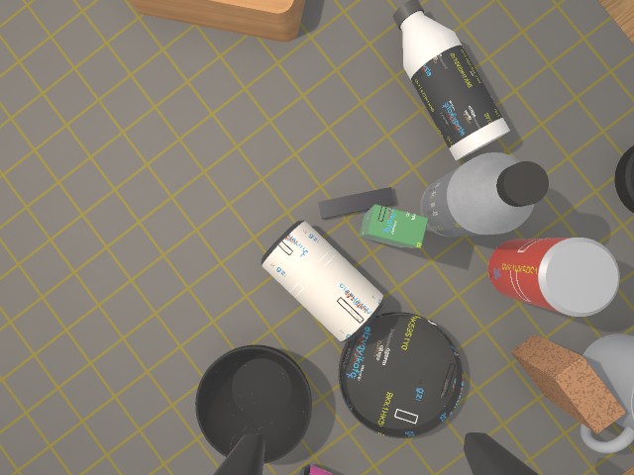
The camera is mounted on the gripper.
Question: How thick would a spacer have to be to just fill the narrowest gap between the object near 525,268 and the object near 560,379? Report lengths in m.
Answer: 0.041 meters

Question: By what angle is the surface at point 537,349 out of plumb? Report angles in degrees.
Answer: 0°

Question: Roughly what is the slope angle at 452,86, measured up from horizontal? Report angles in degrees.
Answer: 18°

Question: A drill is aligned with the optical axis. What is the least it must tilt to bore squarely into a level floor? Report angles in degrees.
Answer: 2°

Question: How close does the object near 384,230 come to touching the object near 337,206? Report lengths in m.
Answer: 0.004 meters

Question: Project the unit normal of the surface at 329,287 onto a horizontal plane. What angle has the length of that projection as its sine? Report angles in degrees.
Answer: 4°

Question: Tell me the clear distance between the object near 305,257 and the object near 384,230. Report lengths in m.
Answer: 0.028 meters

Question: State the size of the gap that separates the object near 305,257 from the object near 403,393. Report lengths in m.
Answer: 0.004 meters

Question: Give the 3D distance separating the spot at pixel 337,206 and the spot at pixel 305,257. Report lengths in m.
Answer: 0.083 meters

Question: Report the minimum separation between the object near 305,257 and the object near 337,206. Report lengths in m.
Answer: 0.019 meters

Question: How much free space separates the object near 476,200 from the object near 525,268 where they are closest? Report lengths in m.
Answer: 0.034 meters

